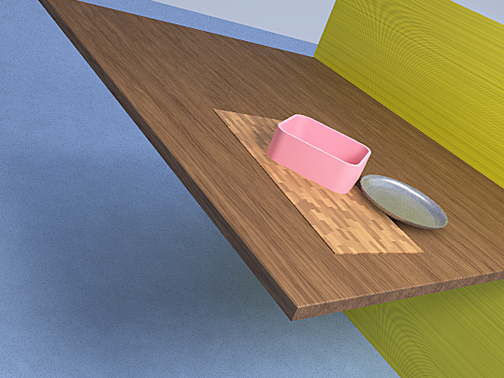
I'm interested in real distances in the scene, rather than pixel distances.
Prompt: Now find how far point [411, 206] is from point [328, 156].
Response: 0.232 metres.

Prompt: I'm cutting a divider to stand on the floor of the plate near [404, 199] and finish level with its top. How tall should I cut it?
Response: 0.015 metres.

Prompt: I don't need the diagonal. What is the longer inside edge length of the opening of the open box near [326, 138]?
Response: 0.174 metres.

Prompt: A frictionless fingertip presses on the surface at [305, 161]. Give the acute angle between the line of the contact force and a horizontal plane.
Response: 0°.

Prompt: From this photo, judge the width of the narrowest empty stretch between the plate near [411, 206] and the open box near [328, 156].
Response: 0.008 metres.

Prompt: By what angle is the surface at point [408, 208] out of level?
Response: 0°.

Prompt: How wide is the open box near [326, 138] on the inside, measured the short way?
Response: 0.153 metres.

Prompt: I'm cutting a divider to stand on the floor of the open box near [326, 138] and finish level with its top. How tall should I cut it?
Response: 0.058 metres.

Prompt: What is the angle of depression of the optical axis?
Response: 25°.

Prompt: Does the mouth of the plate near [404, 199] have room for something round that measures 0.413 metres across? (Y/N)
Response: N.

